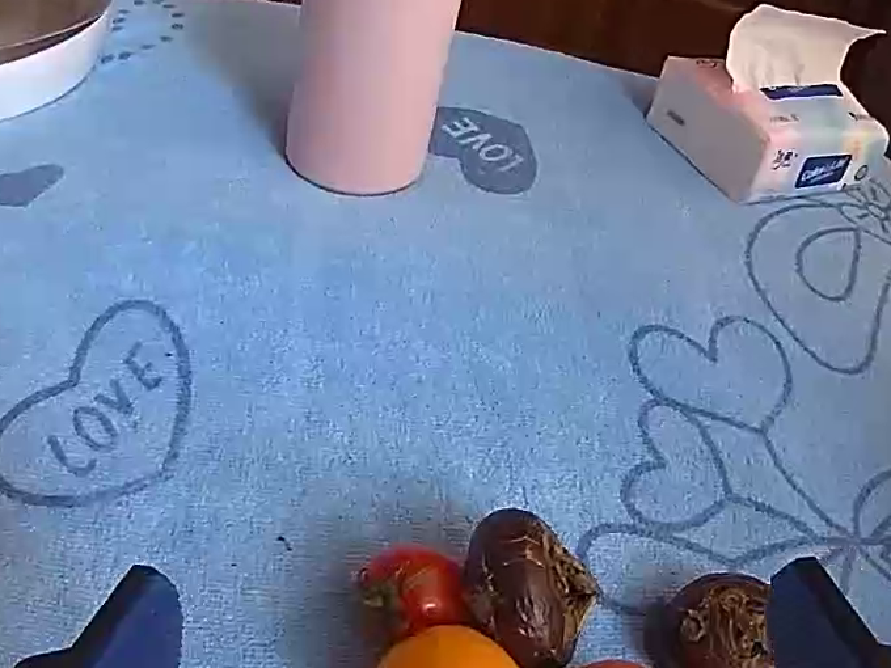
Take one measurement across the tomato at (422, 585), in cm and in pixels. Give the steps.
True size ~ 2.3 cm
Endpoints: (364, 600), (460, 576)
Size in pixels = sqrt((460 - 364)**2 + (600 - 576)**2) = 99 px
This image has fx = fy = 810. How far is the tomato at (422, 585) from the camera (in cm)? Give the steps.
Depth = focal length * true size / size in pixels = 810 * 2.3 / 99 = 18.8 cm
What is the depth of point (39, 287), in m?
0.244
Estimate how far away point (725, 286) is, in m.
0.341
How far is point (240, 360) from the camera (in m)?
0.247
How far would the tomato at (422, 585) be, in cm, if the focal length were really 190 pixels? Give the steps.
Depth = focal length * true size / size in pixels = 190 * 2.3 / 99 = 4.4 cm
